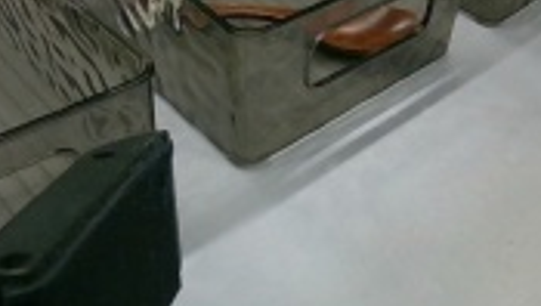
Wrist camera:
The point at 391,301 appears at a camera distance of 10.4 in.
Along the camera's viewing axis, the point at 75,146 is 9.3 in out.
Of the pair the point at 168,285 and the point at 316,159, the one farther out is the point at 316,159.
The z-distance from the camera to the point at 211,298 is 10.4 in.
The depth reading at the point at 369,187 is 12.0 in.
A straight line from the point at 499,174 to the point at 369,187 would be 2.5 in long.
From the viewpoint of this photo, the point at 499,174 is 12.2 in away.
